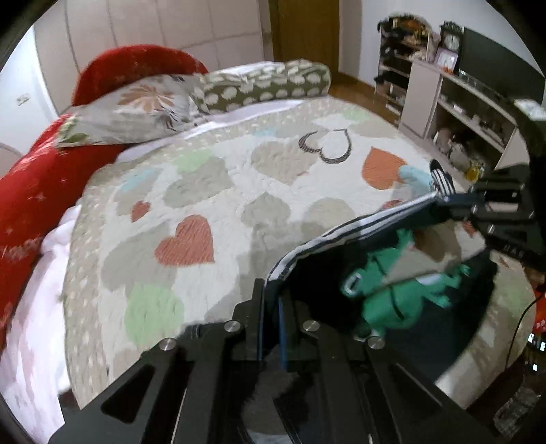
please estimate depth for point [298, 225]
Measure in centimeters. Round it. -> 28 cm.
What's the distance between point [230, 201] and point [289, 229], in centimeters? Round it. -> 10 cm.
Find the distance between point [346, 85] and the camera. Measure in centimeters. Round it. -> 217 cm.
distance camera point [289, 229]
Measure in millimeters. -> 278 mm.
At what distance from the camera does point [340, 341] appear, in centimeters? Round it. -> 7 cm.
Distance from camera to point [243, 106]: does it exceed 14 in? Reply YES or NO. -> YES.
